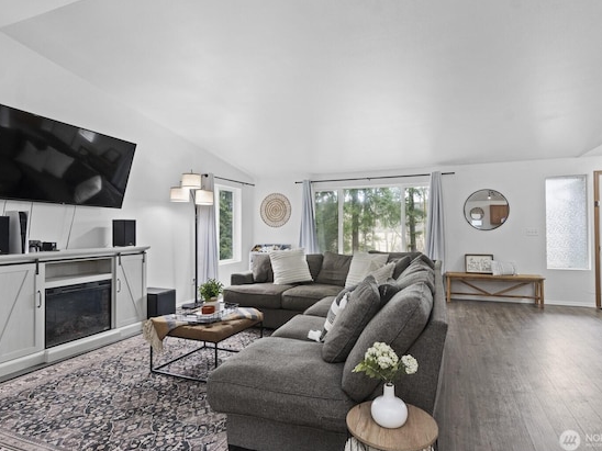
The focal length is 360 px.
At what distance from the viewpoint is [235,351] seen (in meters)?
3.39

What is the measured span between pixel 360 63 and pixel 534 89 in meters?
1.80

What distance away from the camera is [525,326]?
13.9 feet

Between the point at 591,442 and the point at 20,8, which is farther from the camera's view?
the point at 20,8

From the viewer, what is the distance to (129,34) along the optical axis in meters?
3.11

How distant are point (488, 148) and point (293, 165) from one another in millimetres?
3084

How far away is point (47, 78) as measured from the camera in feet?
11.9

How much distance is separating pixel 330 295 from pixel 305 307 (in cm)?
29

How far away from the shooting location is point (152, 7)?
2.76 metres

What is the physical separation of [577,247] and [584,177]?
1.06 metres

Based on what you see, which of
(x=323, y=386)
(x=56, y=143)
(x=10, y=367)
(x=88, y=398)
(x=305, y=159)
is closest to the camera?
(x=323, y=386)

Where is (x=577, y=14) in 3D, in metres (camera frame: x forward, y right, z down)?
(2.52, 1.98, -1.51)

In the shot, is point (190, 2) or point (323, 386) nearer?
point (323, 386)

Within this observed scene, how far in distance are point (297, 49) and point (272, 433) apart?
293cm

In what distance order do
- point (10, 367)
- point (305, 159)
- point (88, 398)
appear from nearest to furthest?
1. point (88, 398)
2. point (10, 367)
3. point (305, 159)

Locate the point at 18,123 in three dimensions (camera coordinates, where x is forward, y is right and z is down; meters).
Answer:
(3.15, -2.43, -0.88)

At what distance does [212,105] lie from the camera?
4.35 meters

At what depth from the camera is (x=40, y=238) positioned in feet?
11.8

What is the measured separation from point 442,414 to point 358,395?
3.35 feet

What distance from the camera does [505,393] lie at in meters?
2.53

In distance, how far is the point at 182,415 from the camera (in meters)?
2.28

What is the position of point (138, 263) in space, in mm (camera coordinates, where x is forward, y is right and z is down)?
(4189, -1860, 440)

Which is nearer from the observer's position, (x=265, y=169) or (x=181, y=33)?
(x=181, y=33)
